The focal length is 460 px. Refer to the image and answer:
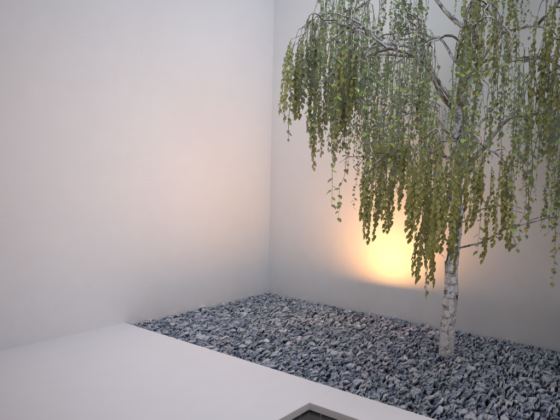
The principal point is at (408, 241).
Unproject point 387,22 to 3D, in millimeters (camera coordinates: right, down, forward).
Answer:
(-225, -1880, 3949)

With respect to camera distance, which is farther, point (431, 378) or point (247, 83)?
point (247, 83)

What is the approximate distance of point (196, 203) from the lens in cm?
406

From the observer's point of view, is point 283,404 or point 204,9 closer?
point 283,404

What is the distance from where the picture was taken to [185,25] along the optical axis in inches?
150

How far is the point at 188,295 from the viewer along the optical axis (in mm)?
4094

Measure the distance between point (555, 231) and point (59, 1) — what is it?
12.1ft

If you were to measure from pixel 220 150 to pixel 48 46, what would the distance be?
144cm

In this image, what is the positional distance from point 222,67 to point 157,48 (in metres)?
0.60

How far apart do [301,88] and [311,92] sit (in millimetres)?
132

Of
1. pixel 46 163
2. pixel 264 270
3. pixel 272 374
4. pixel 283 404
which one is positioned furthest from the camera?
pixel 264 270

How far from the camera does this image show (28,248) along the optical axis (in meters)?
3.03

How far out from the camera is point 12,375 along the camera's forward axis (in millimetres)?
2600

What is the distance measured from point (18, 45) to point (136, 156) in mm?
963

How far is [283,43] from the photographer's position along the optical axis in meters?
4.56

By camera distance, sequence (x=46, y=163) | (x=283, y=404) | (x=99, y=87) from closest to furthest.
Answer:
(x=283, y=404)
(x=46, y=163)
(x=99, y=87)

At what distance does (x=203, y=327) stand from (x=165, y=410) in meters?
1.46

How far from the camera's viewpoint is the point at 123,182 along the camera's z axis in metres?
3.51

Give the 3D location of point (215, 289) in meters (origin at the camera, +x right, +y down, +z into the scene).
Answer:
(-1.82, 0.45, 4.33)

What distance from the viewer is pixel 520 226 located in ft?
11.5

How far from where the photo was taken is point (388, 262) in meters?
4.12

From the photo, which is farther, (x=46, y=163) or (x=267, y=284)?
(x=267, y=284)

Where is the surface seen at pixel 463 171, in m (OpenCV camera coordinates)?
(0.23, -0.31, 2.02)
